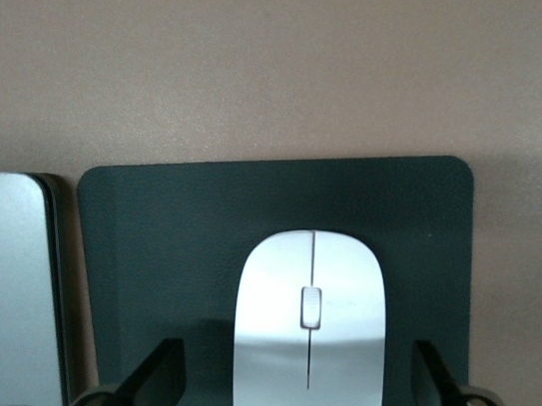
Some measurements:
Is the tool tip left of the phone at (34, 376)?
Nope.
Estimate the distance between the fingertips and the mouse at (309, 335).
22mm.
